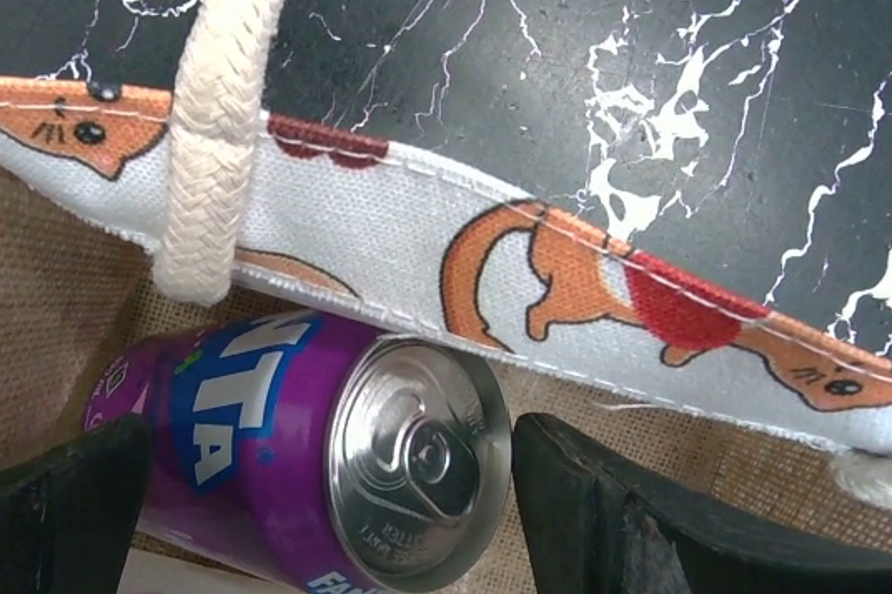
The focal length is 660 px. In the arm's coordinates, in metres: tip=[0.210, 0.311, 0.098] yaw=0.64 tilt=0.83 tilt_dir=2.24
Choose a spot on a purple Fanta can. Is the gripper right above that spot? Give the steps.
Purple Fanta can: pixel (335, 450)
Where the gripper would land: (331, 426)
Error right in the picture ≈ 0.003 m
Error up in the picture ≈ 0.000 m
Picture right, in the arm's axes = (cos(yaw), sin(yaw)) = (cos(0.64), sin(0.64)) = (0.802, 0.597)
Picture up, in the arm's axes = (-sin(yaw), cos(yaw)) = (-0.597, 0.802)
Move = error right * picture right + error up * picture up = 0.003 * (0.802, 0.597) + 0.000 * (-0.597, 0.802) = (0.002, 0.002) m
Goal = tip + move = (0.210, 0.311) + (0.002, 0.002) = (0.212, 0.313) m
Distance to move = sqrt(0.002^2 + 0.002^2) = 0.003 m
Lined up (within 0.02 m)? 0.003 < 0.02, so yes
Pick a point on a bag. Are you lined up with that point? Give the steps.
Bag: pixel (744, 408)
Where the gripper would land: (331, 426)
Error right in the picture ≈ 0.069 m
Error up in the picture ≈ 0.009 m
Picture right, in the arm's axes = (cos(yaw), sin(yaw)) = (cos(0.64), sin(0.64)) = (0.802, 0.597)
Picture up, in the arm's axes = (-sin(yaw), cos(yaw)) = (-0.597, 0.802)
Move = error right * picture right + error up * picture up = 0.069 * (0.802, 0.597) + 0.009 * (-0.597, 0.802) = (0.050, 0.048) m
Goal = tip + move = (0.210, 0.311) + (0.050, 0.048) = (0.260, 0.359) m
Distance to move = sqrt(0.050^2 + 0.048^2) = 0.069 m
Lined up (within 0.02 m)? 0.069 >= 0.02, so no
